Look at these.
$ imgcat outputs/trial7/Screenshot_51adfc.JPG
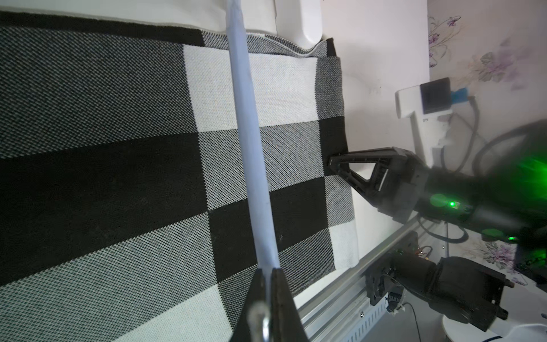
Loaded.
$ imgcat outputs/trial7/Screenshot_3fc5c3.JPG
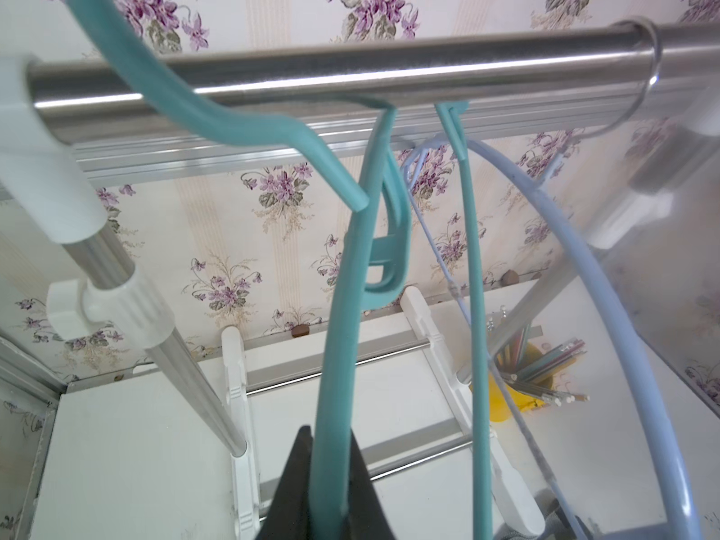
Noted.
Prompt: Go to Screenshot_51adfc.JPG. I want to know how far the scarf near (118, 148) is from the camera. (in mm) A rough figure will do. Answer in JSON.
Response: {"value_mm": 151}

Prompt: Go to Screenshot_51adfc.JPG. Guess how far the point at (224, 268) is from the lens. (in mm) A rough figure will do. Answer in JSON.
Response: {"value_mm": 203}

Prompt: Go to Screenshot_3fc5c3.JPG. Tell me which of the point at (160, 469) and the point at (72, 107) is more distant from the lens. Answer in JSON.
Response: {"value": "point at (160, 469)"}

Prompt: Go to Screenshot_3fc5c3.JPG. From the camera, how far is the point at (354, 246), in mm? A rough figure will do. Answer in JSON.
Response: {"value_mm": 83}

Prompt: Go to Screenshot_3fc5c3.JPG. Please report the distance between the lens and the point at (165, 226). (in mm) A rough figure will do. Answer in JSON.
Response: {"value_mm": 366}

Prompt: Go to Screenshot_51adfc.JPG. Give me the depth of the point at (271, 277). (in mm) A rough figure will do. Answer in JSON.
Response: {"value_mm": 87}

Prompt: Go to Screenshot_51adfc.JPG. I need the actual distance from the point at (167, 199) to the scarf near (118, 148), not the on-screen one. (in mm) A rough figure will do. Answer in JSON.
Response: {"value_mm": 53}

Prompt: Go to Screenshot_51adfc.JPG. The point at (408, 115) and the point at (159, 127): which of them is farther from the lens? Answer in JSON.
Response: {"value": "point at (408, 115)"}

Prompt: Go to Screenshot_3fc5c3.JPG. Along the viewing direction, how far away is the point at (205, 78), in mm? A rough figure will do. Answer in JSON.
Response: {"value_mm": 92}

